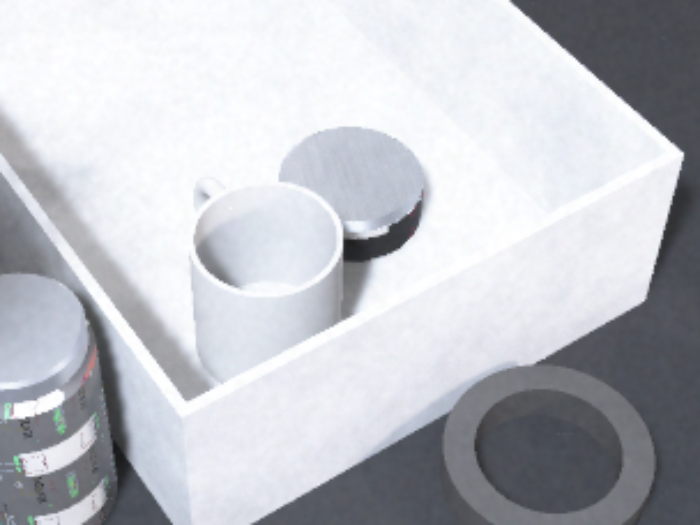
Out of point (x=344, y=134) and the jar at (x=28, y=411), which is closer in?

The jar at (x=28, y=411).

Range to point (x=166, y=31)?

Roughly 40.6 inches.

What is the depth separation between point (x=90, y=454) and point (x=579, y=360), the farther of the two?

Roughly 5.1 inches.

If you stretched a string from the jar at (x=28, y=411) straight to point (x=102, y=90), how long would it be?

Roughly 13.9 inches.

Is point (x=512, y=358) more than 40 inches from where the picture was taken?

No.

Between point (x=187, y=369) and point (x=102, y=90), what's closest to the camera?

Point (x=187, y=369).

